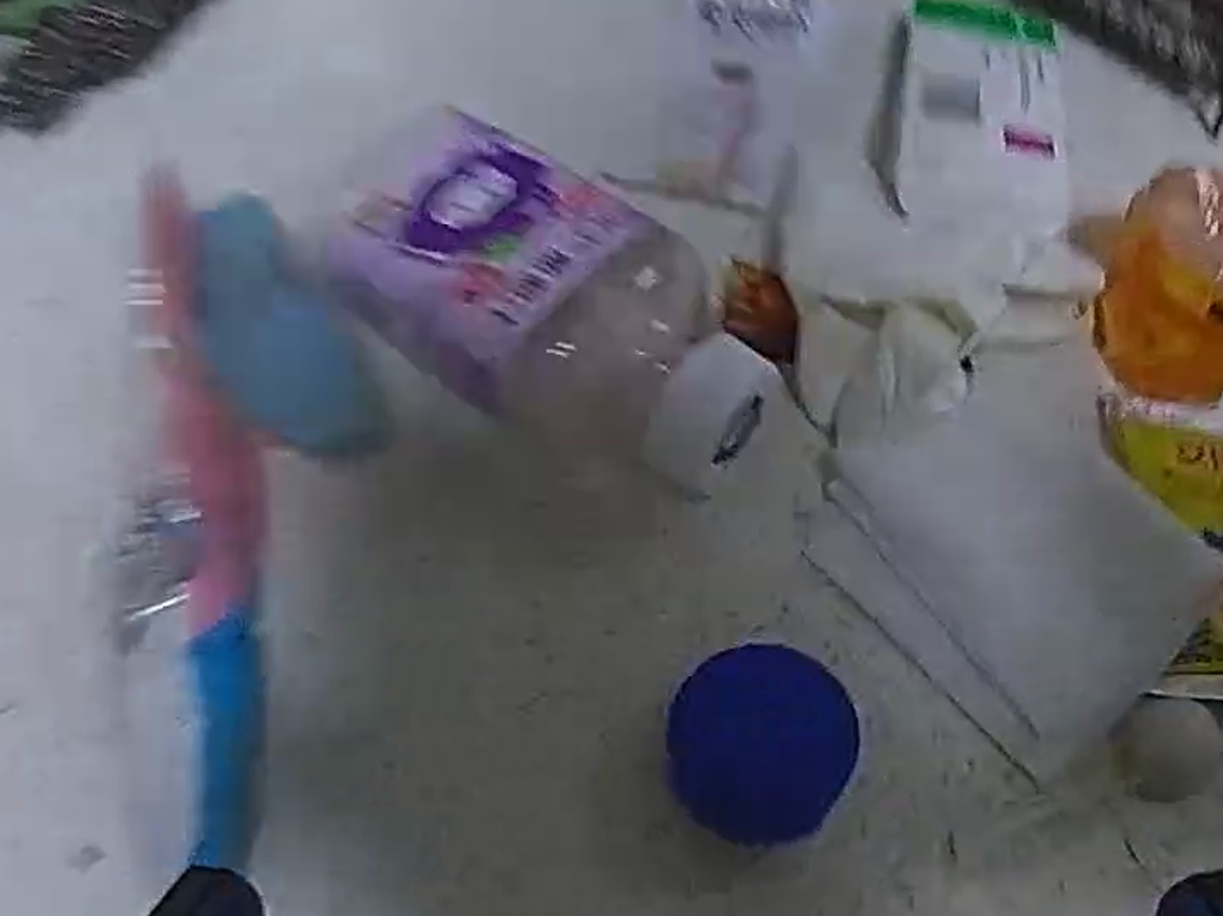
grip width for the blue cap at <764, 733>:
1.6 inches.
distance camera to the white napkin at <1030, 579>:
10.4 inches.
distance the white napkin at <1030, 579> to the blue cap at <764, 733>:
3.5 inches.
